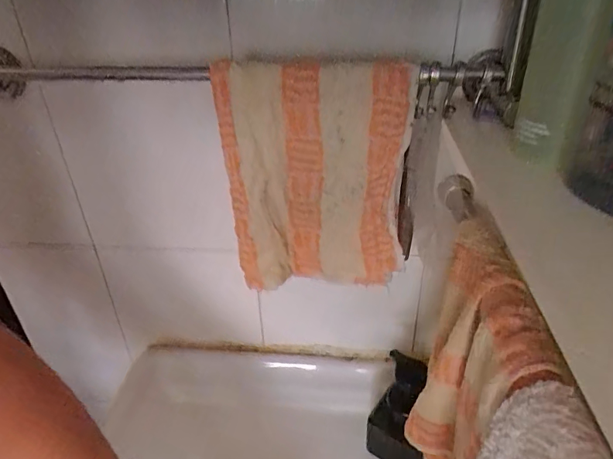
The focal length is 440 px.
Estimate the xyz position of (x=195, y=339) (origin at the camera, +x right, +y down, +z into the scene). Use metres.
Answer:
(-0.155, 0.153, 0.616)

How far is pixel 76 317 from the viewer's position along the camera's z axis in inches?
24.09

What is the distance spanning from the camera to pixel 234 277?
55.1 cm

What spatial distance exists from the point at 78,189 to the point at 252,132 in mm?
264

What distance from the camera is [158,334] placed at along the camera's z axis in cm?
61.7

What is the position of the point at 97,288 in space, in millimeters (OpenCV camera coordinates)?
(-276, 78, 586)

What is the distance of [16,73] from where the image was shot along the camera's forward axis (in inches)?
16.71

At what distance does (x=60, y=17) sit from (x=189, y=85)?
14.3 cm

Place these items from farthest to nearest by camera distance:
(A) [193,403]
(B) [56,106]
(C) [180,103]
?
(A) [193,403]
(B) [56,106]
(C) [180,103]

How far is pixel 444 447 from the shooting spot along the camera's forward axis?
349 mm

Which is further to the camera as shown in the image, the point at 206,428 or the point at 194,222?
the point at 206,428

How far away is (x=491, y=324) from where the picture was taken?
256 millimetres

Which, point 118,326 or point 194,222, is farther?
point 118,326

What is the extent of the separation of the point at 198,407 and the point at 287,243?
0.296 meters

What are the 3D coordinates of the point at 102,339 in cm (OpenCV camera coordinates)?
(-28.9, 15.6, 62.8)

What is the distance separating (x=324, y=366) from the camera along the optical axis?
1.947 feet

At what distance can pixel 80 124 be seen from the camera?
1.512ft

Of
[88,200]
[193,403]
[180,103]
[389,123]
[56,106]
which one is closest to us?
[389,123]

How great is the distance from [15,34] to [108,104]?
4.05 inches

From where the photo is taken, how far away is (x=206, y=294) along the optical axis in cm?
57.4

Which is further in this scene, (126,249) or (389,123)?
(126,249)

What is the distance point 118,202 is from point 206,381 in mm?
266

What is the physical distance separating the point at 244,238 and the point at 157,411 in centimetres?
31.1
